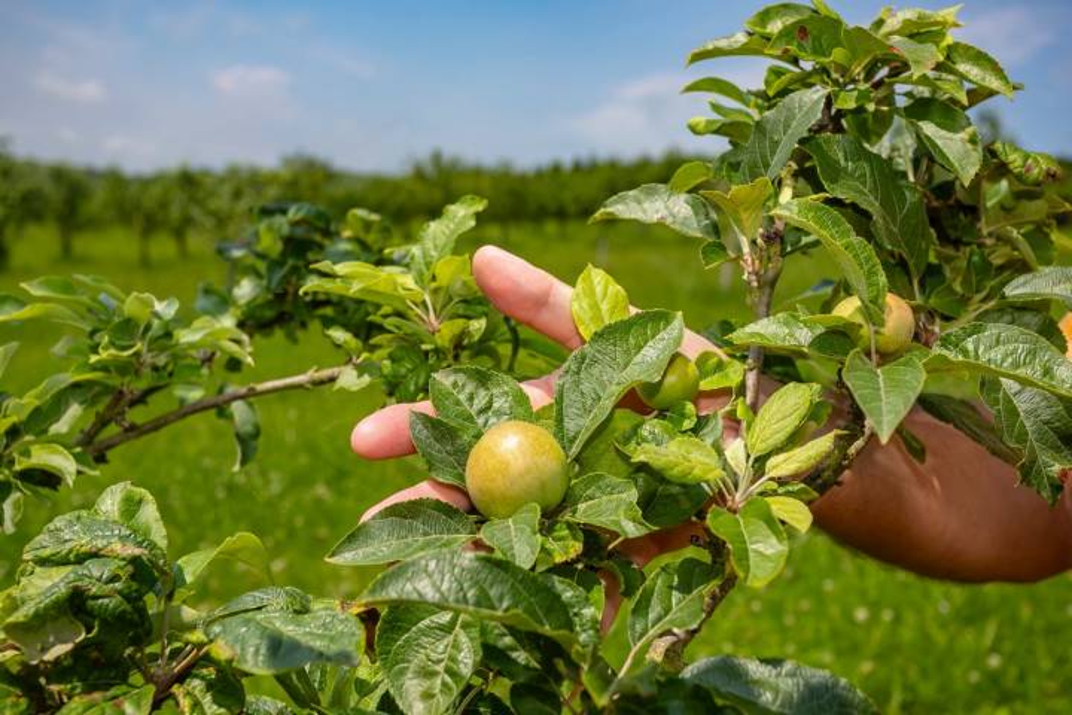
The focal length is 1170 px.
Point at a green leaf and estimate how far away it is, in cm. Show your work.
Pixel: (475, 592)
Edge pixels: (380, 574), (569, 611)
Apparent span = √((569 − 380)² + (611 − 574)²) = 193 px
Actual span ≈ 6.8 cm
Distance from the camera = focal length × actual span / apparent span = 1170 × 6.8 / 193 = 41.2 cm
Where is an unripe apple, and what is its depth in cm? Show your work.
Pixel: (515, 469)
Edge pixels: (466, 484), (565, 455)
Apparent span = √((565 − 466)² + (484 − 455)²) = 103 px
Actual span ≈ 4.1 cm
Distance from the camera = focal length × actual span / apparent span = 1170 × 4.1 / 103 = 46.6 cm
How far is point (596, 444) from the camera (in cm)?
50.4
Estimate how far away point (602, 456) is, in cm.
50.3
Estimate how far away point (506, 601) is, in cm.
41.1
